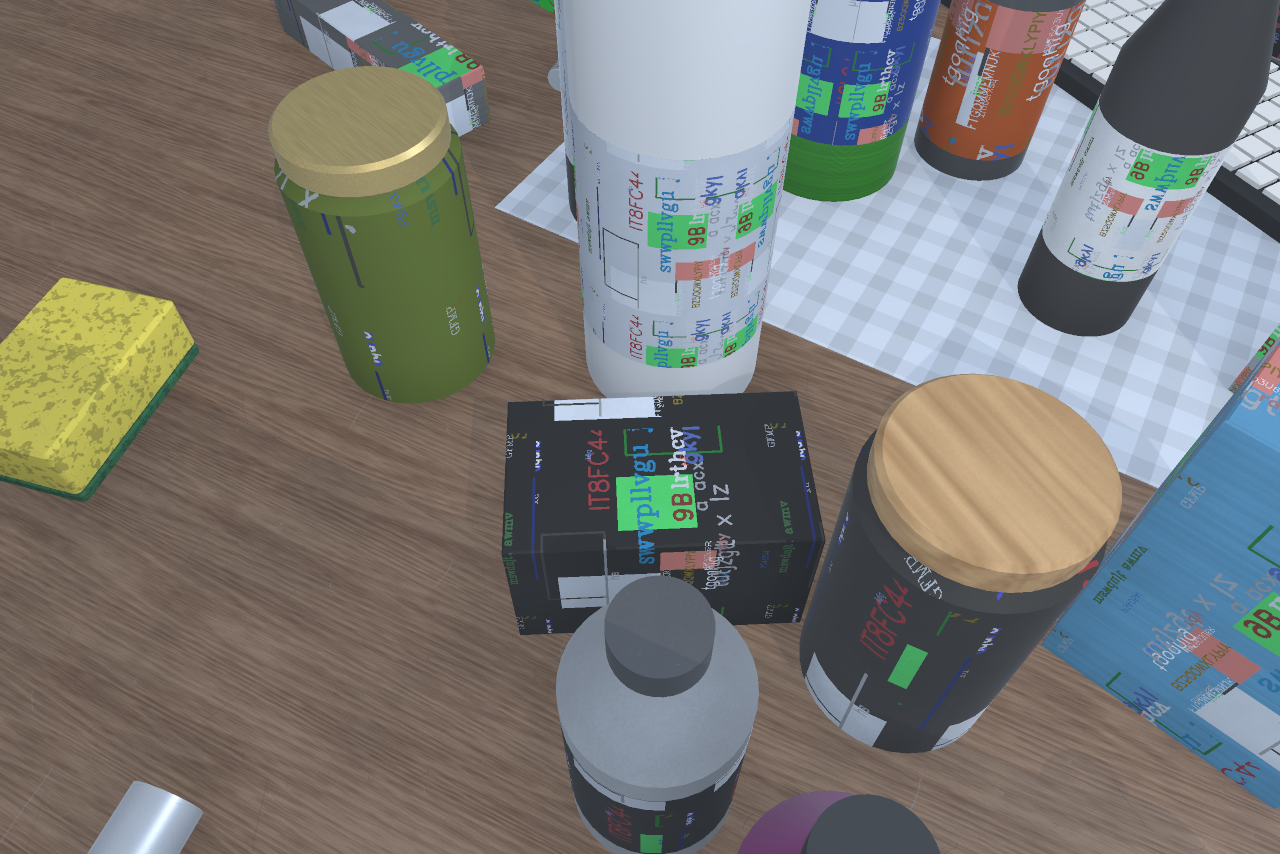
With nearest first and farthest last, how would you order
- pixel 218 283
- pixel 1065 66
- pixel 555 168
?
pixel 218 283 < pixel 555 168 < pixel 1065 66

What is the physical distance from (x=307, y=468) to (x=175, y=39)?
402mm

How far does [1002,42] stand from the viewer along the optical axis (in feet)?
1.66

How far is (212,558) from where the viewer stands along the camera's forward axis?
1.375 feet

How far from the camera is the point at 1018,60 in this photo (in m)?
0.51

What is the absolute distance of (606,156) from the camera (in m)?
0.35

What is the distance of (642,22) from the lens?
0.30 metres

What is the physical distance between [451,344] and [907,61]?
28.1cm

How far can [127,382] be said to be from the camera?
0.44 m

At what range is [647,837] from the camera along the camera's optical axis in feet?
1.03

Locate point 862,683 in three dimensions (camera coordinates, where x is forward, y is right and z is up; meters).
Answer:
(0.332, 0.078, -0.090)

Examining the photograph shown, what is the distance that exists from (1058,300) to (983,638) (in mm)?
271

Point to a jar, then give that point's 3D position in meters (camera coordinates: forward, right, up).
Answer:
[386, 229], at (0.378, -0.101, 0.079)

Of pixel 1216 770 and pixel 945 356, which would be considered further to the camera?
pixel 945 356

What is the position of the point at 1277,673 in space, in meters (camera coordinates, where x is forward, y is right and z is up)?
(0.314, 0.211, -0.082)

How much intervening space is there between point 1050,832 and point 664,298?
253 mm

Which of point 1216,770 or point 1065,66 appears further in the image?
point 1065,66

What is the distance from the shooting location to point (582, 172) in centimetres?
37.5
